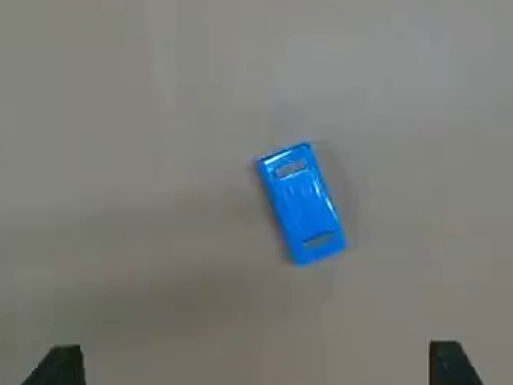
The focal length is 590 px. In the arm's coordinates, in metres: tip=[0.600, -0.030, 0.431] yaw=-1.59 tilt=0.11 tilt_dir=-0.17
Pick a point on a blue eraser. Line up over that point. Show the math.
Blue eraser: pixel (289, 175)
Spot straight below the gripper: (279, 199)
Offset right in the picture ≈ 0.011 m
Offset up in the picture ≈ 0.022 m
Picture right, in the arm's axes = (cos(yaw), sin(yaw)) = (cos(-1.59), sin(-1.59)) = (-0.019, -1.000)
Picture up, in the arm's axes = (-sin(yaw), cos(yaw)) = (1.000, -0.019)
Move = offset right × picture right + offset up × picture up = 0.011 × (-0.019, -1.000) + 0.022 × (1.000, -0.019) = (0.022, -0.011) m
Target = tip + move = (0.600, -0.030) + (0.022, -0.011) = (0.622, -0.041) m
Length of the move = √(0.022² + (-0.011)²) = 0.025 m
Lined up to begin with (within 0.02 m)? 0.025 ≥ 0.02, so no
